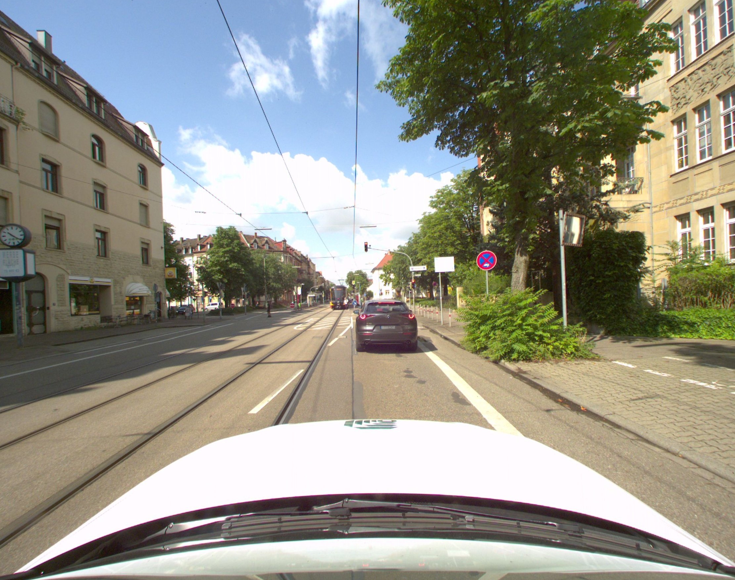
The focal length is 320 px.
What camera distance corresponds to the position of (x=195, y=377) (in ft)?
22.1

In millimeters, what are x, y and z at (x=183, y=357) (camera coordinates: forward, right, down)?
(9484, -5503, 1982)

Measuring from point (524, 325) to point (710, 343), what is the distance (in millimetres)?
4568

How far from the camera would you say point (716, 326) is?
8.80 m

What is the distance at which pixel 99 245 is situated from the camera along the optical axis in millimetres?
24104

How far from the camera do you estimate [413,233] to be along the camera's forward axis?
2204 inches

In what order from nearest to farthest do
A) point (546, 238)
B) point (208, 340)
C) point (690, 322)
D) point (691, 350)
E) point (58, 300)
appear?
point (691, 350), point (690, 322), point (546, 238), point (208, 340), point (58, 300)

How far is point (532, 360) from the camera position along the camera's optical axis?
23.7 feet

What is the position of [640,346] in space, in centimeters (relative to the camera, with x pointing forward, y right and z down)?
(789, 669, 137)

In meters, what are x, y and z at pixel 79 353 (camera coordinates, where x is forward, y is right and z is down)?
(12.69, -11.48, 2.51)

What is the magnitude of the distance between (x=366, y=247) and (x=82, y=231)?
67.4 ft

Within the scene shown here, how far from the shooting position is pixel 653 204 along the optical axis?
1476cm

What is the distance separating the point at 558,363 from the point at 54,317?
86.2 ft

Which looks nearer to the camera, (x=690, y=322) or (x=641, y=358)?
(x=641, y=358)

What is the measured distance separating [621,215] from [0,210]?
28.9 metres

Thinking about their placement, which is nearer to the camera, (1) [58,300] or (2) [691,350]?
(2) [691,350]

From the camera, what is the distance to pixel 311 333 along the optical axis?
14688 mm

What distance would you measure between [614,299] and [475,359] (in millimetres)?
5171

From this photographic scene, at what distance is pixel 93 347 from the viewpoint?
47.9 ft

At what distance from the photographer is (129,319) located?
85.2 ft

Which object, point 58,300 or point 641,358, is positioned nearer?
point 641,358

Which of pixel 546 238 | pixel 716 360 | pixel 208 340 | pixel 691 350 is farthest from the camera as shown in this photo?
pixel 208 340

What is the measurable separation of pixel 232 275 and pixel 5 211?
32.2m
